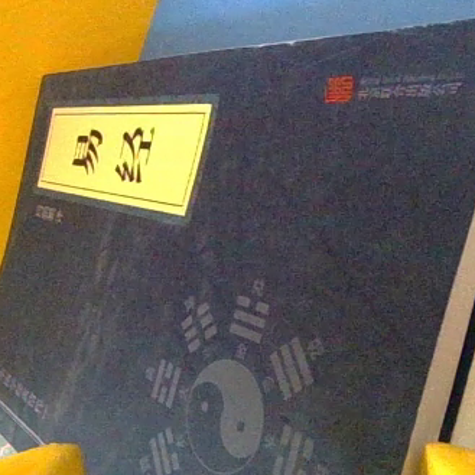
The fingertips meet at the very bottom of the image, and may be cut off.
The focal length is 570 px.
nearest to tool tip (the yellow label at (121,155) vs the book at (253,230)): book
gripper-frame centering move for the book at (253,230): 1 mm to the right, 22 mm up
